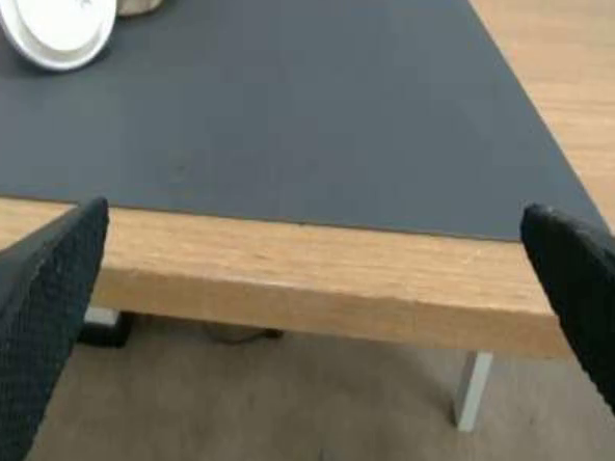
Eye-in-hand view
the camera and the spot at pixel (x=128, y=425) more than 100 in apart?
No

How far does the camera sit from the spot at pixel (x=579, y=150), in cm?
31.2

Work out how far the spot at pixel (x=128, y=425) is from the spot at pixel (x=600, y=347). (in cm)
108.2

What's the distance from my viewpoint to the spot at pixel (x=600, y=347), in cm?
10.0

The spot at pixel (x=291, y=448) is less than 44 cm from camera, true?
No

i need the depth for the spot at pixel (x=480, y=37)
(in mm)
447

